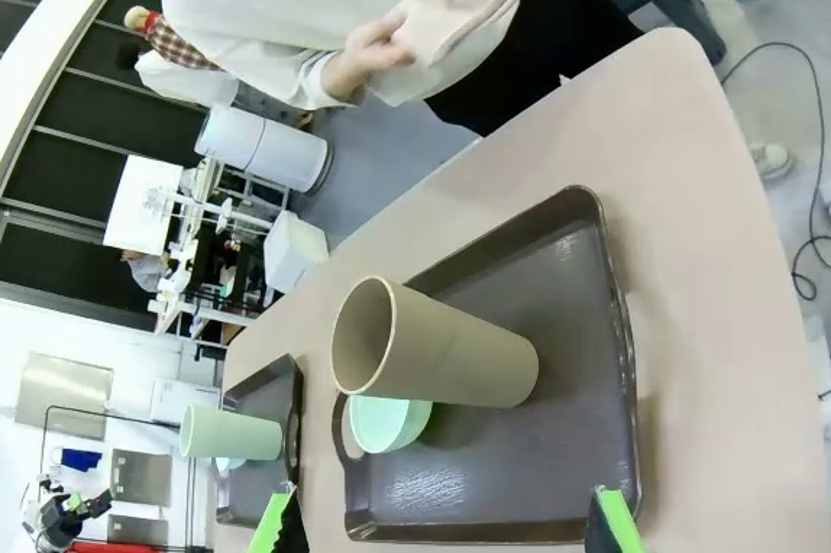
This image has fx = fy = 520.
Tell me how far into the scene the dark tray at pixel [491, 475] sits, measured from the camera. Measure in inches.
About 18.2 inches
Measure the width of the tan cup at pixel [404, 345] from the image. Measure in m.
About 0.069 meters
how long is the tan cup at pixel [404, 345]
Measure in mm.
About 165 millimeters
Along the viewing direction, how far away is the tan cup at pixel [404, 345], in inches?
About 13.4 inches
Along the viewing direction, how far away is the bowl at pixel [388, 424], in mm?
About 526 millimeters
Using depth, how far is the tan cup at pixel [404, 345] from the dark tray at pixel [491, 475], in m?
About 0.182 meters
